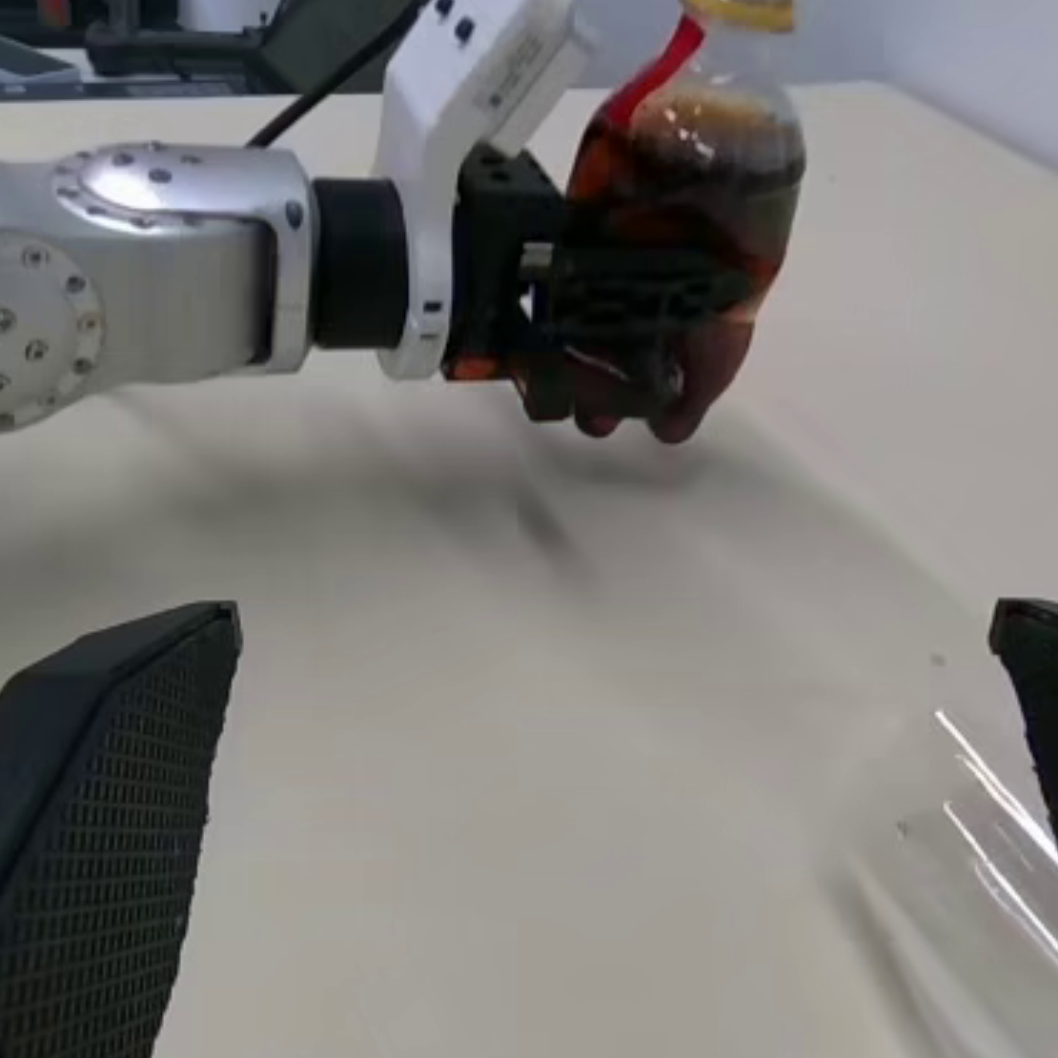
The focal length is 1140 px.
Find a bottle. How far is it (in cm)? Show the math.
Pixel: (693, 155)
Edge pixels: (642, 72), (806, 160)
Span in pixels = sqrt((806 - 642)**2 + (160 - 72)**2) = 186 px
True span ~ 5.4 cm
Depth = focal length * true span / span in pixels = 1140 * 5.4 / 186 = 33.1 cm
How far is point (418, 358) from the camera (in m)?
0.322
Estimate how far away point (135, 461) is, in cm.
34.8
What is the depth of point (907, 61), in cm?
76.6
